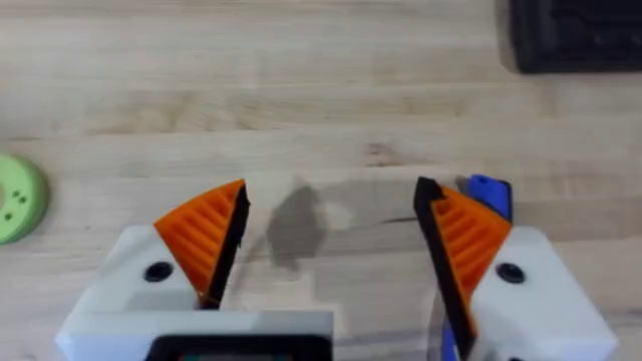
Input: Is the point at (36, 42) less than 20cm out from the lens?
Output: No
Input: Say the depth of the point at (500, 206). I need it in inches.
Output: The point at (500, 206) sits about 14.0in away.
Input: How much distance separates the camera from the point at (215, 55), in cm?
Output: Around 39.8cm.
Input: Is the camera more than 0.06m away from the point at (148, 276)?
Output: Yes
